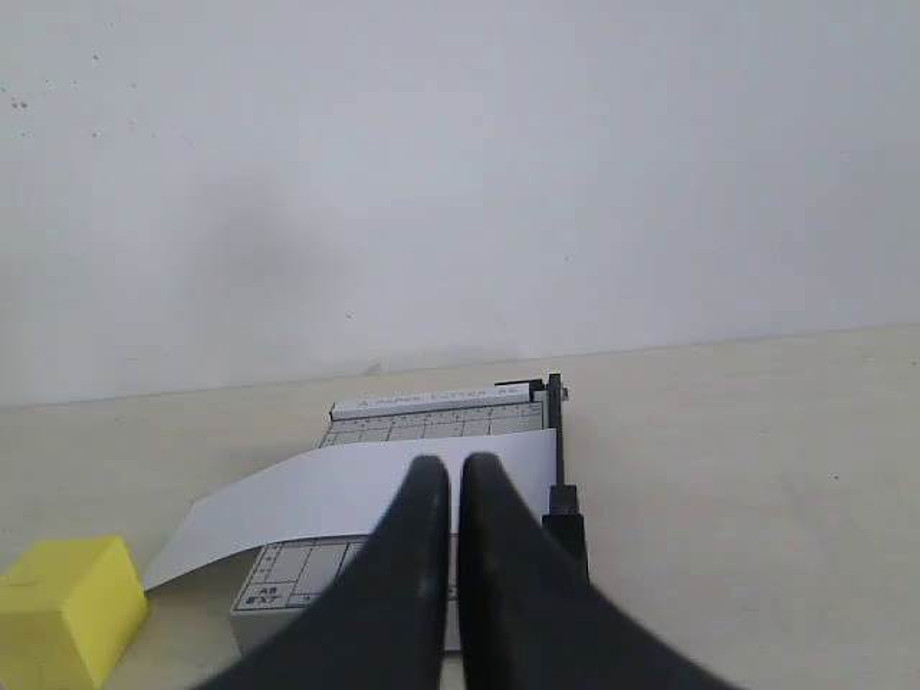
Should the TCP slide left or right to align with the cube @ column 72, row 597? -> Left.
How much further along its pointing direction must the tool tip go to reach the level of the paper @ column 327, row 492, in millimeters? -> 305 millimeters.
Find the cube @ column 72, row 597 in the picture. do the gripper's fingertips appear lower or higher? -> Higher.
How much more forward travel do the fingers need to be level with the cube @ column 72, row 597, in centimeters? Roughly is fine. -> 21 centimeters.
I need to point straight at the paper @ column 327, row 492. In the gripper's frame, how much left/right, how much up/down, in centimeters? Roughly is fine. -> 8 centimeters left, 21 centimeters down.
